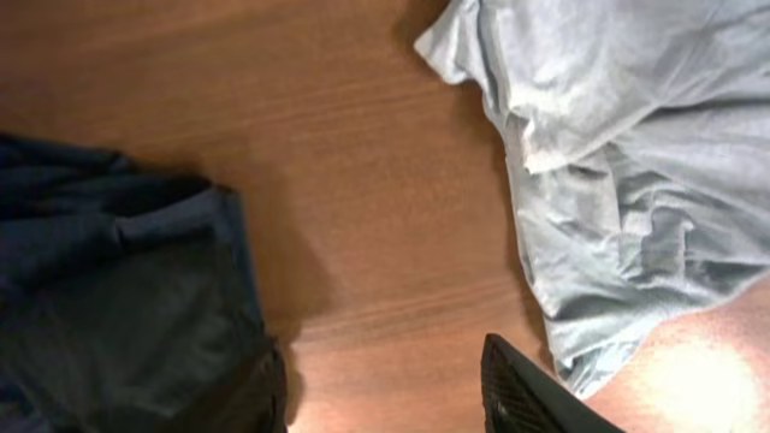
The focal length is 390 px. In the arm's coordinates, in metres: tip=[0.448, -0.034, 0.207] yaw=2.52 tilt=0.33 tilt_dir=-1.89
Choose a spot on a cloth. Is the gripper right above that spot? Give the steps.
Cloth: pixel (643, 212)
Spot straight below the gripper: (412, 221)
Offset right in the picture ≈ 0.172 m
Offset up in the picture ≈ 0.012 m
Picture right, in the arm's axes = (cos(yaw), sin(yaw)) = (cos(2.52), sin(2.52)) = (-0.813, 0.582)
Picture up, in the arm's axes = (-sin(yaw), cos(yaw)) = (-0.582, -0.813)
Move = offset right · picture right + offset up · picture up = 0.172 · (-0.813, 0.582) + 0.012 · (-0.582, -0.813) = (-0.147, 0.090) m
Target = tip + move = (0.448, -0.034) + (-0.147, 0.090) = (0.301, 0.056) m
Length of the move = √((-0.147)² + 0.090²) = 0.172 m
Lined up (within 0.02 m)? 0.172 ≥ 0.02, so no
